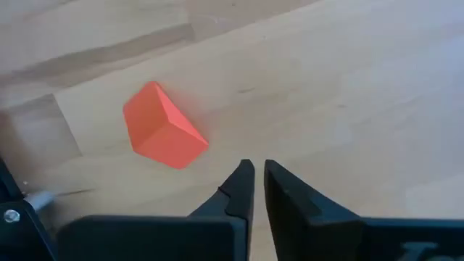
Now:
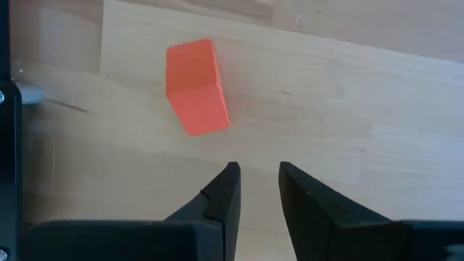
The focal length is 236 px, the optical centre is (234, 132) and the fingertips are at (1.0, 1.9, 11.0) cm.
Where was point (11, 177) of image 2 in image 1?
out of view
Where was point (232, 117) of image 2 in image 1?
[207, 137]
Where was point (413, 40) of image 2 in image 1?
out of view
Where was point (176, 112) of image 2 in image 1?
[151, 160]
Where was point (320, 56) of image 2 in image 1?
[257, 42]
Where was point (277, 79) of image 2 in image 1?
[230, 82]
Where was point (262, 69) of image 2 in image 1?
[211, 81]
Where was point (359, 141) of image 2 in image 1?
[336, 97]
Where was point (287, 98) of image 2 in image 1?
[250, 94]
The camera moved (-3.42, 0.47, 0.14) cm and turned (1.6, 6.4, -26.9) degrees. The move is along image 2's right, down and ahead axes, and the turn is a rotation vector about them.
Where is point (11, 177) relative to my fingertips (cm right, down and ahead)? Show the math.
In image 1: out of view, so can't triangulate
Estimated depth ~ 15.2 cm
Right of the camera ~ -14.5 cm
Down from the camera ~ 3.0 cm
Offset = (right, down, depth) - fingertips = (-14.5, 3.0, 15.2) - (1.0, 1.9, 11.0) = (-15.5, 1.1, 4.2) cm
Between the fingers? no
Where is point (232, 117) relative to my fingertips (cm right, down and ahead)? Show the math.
In image 1: (207, 137)
Lens distortion: small
Corrected for the turn = (207, 137) rotated by (-1.6, -6.4, 26.9) degrees = (180, 124)
Parallax in x = 180 - 232 = -52 px
Pixels from centre = 180 - 234 = -54 px
Depth = (focal length * move right - pixels from centre * move ahead) / parallax = (236 * (-3.42) - (-54) * 0.14) / (-52) = (-807.12 - (-7.56)) / (-52) = -799.56 / (-52) = 15.4 cm
Right of the camera = (x - centre x) * depth / focal length = (232 - 234) * 15.4 / 236 = -0.1 cm
Down from the camera = (y - centre y) * depth / focal length = (117 - 132) * 15.4 / 236 = -1.0 cm
Offset = (right, down, depth) - fingertips = (-0.1, -1.0, 15.4) - (1.0, 1.9, 11.0) = (-1.1, -2.9, 4.4) cm
Between the fingers? no
